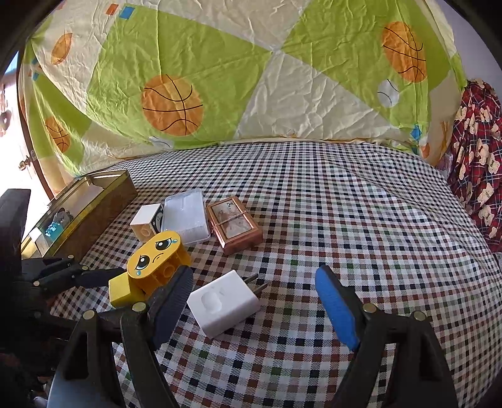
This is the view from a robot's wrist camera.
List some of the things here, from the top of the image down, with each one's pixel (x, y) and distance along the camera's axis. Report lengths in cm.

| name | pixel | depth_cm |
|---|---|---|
| clear plastic case | [184, 213] | 21.5 |
| white toy block | [147, 222] | 19.2 |
| copper playing card box | [236, 230] | 19.1 |
| white power adapter | [217, 306] | 12.5 |

